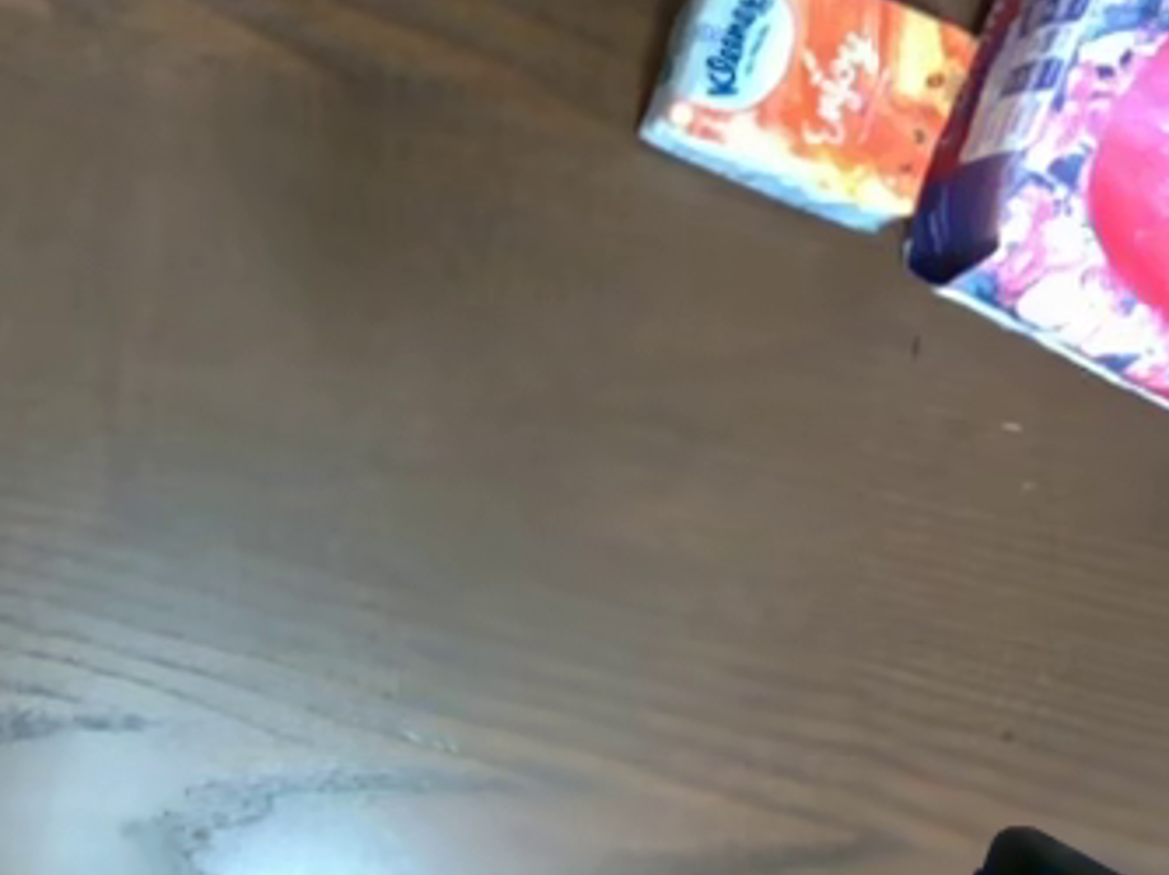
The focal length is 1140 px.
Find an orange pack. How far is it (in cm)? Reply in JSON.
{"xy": [810, 85], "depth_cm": 29.3}
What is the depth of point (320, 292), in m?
0.316
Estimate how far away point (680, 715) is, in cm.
33.1
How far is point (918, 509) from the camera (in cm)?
33.3
